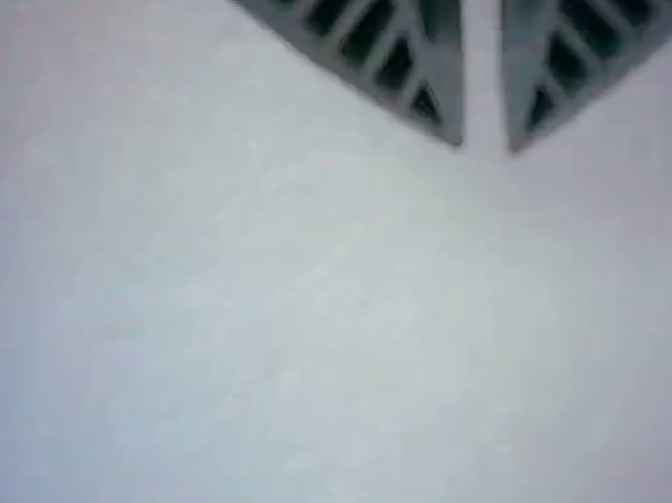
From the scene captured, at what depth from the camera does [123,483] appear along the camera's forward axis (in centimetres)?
14.9

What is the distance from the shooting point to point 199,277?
0.16m

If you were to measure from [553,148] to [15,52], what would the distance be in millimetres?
160

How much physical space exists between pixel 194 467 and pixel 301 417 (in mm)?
30

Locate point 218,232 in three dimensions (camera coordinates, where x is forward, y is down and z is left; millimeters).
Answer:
(166, -5, 33)

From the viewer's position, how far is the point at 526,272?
16.4 centimetres

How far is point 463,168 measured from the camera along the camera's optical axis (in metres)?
0.17

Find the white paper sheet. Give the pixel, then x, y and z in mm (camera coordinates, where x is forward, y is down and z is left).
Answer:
[292, 369], at (156, 31, 11)

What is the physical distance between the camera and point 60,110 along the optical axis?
17.4 centimetres

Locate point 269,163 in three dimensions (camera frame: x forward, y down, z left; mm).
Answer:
(171, -25, 19)

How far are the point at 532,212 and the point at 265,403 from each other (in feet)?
0.29

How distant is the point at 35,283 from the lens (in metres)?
0.16

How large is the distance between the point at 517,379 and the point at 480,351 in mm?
11

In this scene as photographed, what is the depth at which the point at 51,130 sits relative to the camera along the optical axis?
0.17 meters

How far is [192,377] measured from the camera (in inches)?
6.12
